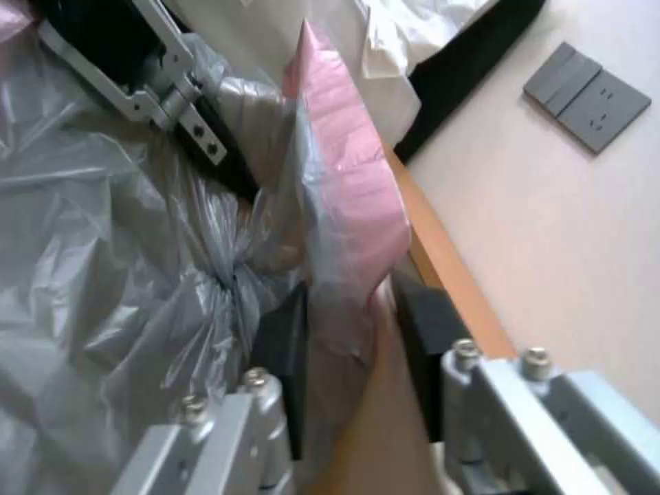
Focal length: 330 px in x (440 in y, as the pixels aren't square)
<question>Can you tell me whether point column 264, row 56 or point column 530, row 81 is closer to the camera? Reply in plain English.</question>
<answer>Depth-wise, of point column 264, row 56 and point column 530, row 81, the nearer is point column 264, row 56.</answer>
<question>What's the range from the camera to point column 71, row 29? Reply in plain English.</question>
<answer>The camera is separated from point column 71, row 29 by 138mm.</answer>
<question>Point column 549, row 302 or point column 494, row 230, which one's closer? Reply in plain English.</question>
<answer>Of point column 494, row 230 and point column 549, row 302, the lower depth value goes to point column 549, row 302.</answer>
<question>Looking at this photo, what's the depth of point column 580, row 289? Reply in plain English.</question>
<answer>The camera is separated from point column 580, row 289 by 498mm.</answer>
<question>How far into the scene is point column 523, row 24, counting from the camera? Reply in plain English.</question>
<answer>The distance from the camera to point column 523, row 24 is 669mm.</answer>
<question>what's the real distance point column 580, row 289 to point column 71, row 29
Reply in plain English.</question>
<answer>The distance separating point column 580, row 289 and point column 71, row 29 is roughly 613mm.</answer>
